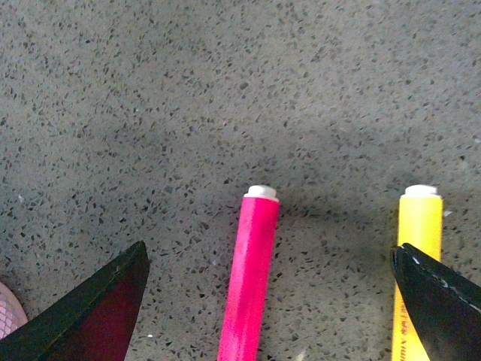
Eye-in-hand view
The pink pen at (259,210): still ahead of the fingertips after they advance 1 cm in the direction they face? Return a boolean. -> true
